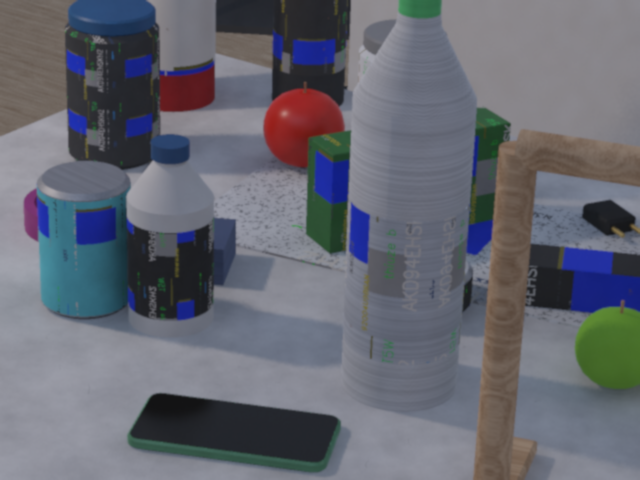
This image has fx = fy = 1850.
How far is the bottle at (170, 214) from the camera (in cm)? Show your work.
Real size ≈ 16.1 cm
Edges: (170, 134), (170, 337)
Size in the image = 337 − 134 = 203 px
Depth = focal length × real size ÷ size in the image = 1850 × 16.1 ÷ 203 = 146.7 cm
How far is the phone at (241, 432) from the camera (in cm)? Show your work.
Real size ≈ 14.5 cm
Edges: (136, 418), (334, 445)
Size in the image = √((334 − 136)² + (445 − 418)²) = 200 px
Depth = focal length × real size ÷ size in the image = 1850 × 14.5 ÷ 200 = 134.1 cm
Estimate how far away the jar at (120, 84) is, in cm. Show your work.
Real size ≈ 8.7 cm
Edges: (66, 84), (159, 84)
Size in the image = 159 − 66 = 93 px
Depth = focal length × real size ÷ size in the image = 1850 × 8.7 ÷ 93 = 173.1 cm
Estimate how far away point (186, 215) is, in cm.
141.9
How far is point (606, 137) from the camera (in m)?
2.16
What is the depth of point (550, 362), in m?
1.44
